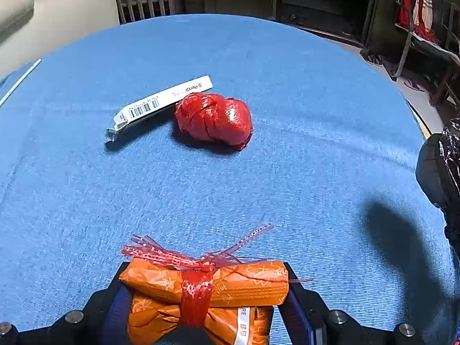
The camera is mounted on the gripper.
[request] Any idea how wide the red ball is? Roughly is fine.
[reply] 2 inches
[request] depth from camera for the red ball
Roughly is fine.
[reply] 9 inches
